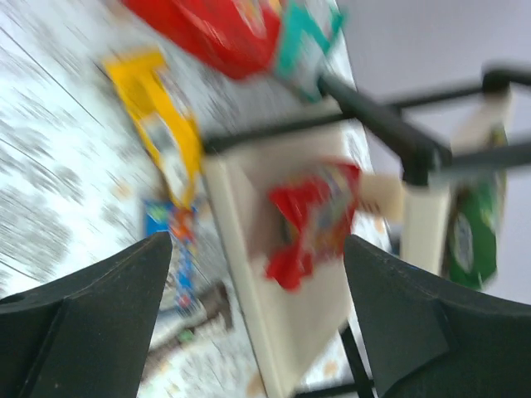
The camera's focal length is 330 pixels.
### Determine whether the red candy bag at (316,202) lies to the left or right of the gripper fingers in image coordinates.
right

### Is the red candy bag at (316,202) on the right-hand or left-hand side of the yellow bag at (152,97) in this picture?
right

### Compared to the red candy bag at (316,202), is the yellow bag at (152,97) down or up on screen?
up

